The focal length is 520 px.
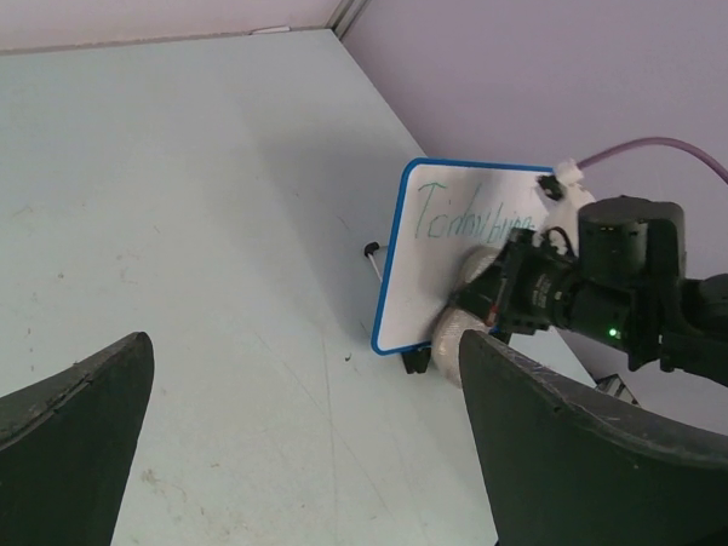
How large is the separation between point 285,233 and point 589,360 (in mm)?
541

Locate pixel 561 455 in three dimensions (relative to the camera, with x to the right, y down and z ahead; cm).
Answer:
(3.3, 3.1, 9.1)

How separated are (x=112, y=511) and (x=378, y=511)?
43.4 cm

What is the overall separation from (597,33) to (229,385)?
62.2 cm

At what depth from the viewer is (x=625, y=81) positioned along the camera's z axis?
0.690 meters

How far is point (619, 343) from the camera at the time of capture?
1.434 feet

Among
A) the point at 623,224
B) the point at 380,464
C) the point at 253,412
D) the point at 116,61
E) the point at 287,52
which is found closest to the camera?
the point at 623,224

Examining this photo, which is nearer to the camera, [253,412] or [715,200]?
[253,412]

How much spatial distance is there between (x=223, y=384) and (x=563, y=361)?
52.9cm

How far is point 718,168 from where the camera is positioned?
666 mm

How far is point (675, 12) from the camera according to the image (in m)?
0.636

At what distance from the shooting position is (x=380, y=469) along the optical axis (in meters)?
0.526

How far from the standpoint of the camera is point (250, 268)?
0.547 metres

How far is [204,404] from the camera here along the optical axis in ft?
1.477

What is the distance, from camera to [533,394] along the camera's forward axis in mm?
102

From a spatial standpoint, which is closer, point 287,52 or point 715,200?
point 715,200

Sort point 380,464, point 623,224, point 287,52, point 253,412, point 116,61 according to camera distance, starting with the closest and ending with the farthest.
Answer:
point 623,224, point 253,412, point 380,464, point 116,61, point 287,52

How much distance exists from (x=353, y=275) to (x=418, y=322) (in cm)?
9.7

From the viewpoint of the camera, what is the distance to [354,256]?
64.4 cm

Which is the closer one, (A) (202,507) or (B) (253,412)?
(A) (202,507)

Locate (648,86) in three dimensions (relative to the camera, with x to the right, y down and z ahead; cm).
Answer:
(34.9, -23.1, 67.8)

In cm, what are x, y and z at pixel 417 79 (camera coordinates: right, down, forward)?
(8.3, -31.3, 85.4)

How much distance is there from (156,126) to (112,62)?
9.5 cm
